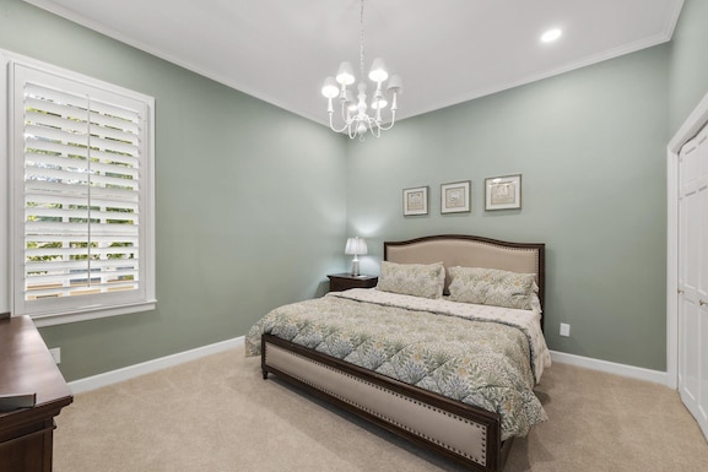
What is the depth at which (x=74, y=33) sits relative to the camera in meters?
2.57

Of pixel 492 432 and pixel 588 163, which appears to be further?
pixel 588 163

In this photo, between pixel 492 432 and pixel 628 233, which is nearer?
pixel 492 432

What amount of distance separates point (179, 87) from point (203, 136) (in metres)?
0.47

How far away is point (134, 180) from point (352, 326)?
89.0 inches

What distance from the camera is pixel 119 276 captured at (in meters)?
2.73

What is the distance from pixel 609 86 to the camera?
2.98 meters

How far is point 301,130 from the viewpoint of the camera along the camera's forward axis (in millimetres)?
4379

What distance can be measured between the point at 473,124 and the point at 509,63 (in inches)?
29.8

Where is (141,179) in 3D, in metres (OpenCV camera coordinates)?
(-1.87, -0.49, 2.87)

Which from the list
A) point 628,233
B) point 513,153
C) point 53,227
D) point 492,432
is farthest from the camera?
point 513,153

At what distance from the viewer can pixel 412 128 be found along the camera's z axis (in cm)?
435

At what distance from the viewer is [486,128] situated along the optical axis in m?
3.69

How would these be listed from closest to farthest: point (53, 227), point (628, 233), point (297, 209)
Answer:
1. point (53, 227)
2. point (628, 233)
3. point (297, 209)

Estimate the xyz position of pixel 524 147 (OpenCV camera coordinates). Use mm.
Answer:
(1815, -934, 3444)

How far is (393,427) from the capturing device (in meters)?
1.92

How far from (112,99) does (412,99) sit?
9.93ft

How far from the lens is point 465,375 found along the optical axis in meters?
1.67

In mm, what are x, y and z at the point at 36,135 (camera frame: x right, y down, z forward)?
(-2269, -714, 2347)

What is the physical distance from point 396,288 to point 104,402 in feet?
8.90

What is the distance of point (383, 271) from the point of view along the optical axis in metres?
3.83

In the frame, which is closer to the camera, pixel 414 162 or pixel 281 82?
pixel 281 82

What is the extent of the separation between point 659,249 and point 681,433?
144 cm
